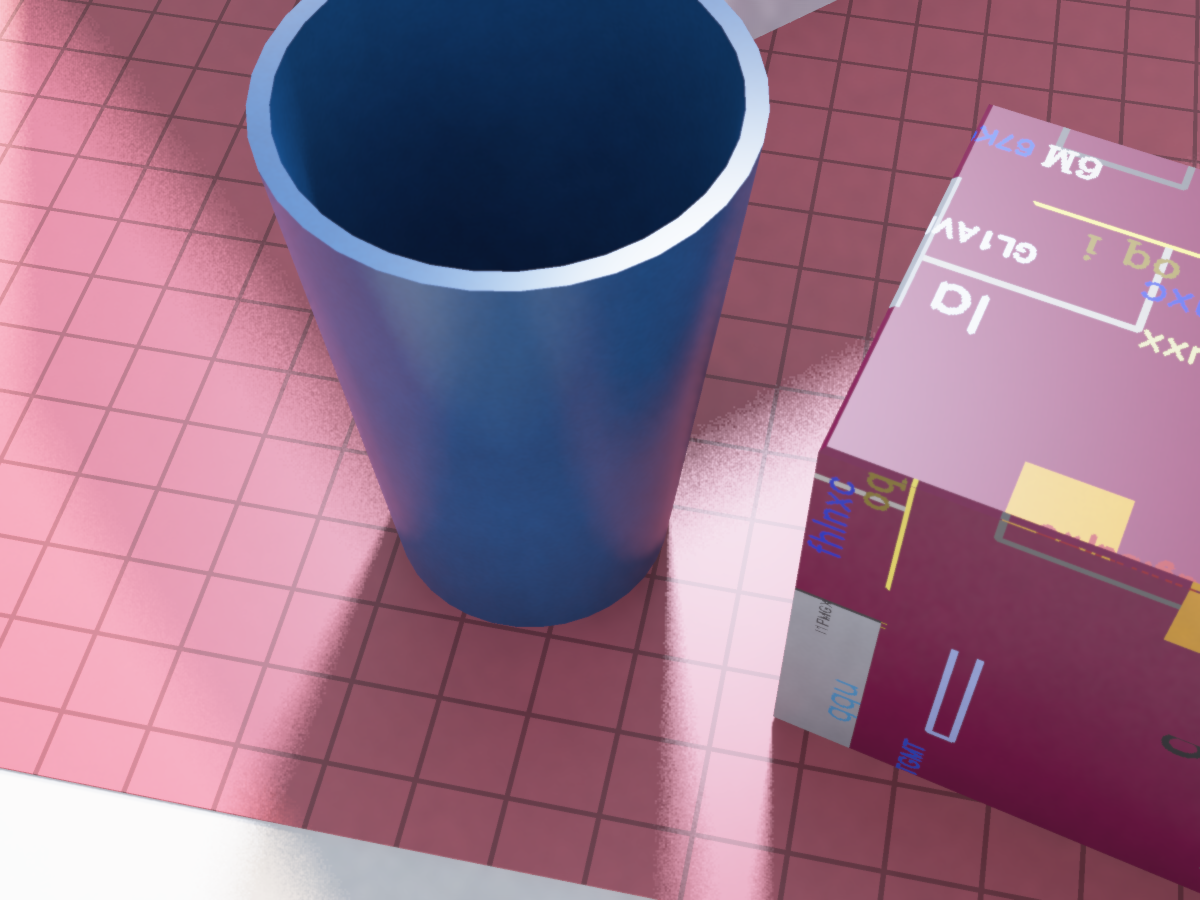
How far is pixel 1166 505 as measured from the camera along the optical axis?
217mm

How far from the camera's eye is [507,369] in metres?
0.223

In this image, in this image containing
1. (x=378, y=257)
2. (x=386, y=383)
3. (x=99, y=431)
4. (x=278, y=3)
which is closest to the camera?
(x=378, y=257)

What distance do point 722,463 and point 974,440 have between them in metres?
0.094

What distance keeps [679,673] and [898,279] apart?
96 mm

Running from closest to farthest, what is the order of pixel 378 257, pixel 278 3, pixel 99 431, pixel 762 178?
pixel 378 257
pixel 99 431
pixel 762 178
pixel 278 3

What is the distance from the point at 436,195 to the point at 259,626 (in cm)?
7.9

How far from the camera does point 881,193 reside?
35.1 centimetres

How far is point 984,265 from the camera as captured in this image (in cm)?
24.0

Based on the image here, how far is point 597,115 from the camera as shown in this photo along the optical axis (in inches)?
10.43

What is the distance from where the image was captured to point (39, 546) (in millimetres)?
303

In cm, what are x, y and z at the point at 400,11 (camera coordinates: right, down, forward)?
(-2.8, -6.2, 24.8)

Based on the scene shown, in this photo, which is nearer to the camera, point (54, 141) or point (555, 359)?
point (555, 359)

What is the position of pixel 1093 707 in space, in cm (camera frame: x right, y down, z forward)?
(6.7, 3.5, 24.0)

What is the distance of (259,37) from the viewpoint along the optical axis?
0.378 m

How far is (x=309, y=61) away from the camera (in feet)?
0.783

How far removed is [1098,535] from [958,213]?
0.055m

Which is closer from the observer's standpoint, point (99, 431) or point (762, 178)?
point (99, 431)

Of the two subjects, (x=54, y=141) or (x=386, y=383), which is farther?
(x=54, y=141)

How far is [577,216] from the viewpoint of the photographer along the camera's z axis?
0.281 m

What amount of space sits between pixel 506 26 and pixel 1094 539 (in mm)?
112

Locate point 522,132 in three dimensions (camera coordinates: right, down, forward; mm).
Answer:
(-12, -49, 270)
